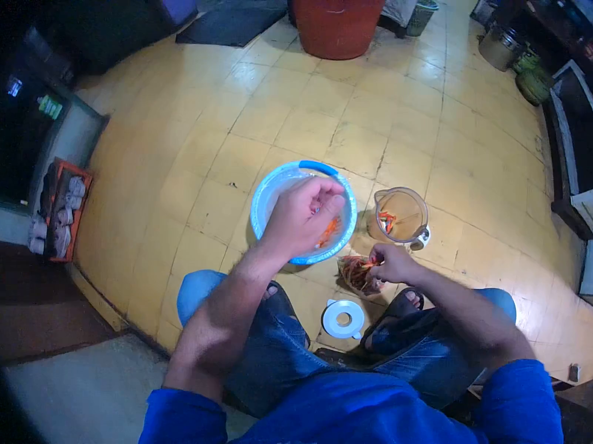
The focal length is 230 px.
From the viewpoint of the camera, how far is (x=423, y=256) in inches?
28.13

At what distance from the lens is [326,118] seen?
31.87 inches

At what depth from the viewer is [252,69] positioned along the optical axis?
0.87 m

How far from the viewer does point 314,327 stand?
0.70m

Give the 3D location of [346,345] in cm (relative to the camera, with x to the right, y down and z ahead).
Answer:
(15.9, 41.8, 67.9)

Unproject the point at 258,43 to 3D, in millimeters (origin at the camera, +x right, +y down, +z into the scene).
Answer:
(-223, -905, 892)

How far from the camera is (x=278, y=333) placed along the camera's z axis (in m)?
0.40

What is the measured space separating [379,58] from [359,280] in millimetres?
991

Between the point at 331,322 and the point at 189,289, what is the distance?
491mm

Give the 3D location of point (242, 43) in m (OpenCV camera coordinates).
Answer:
(-0.317, -0.935, 0.905)

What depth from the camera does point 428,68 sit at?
80.1 cm

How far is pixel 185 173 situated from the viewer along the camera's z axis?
83.0 cm

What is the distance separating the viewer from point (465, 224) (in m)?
0.69

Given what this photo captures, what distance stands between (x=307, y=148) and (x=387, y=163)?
29.7cm

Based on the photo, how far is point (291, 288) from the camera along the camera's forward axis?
732mm

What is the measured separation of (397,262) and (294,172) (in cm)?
30.8

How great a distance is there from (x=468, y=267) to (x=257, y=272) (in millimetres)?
797

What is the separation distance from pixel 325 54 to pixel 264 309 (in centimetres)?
100.6
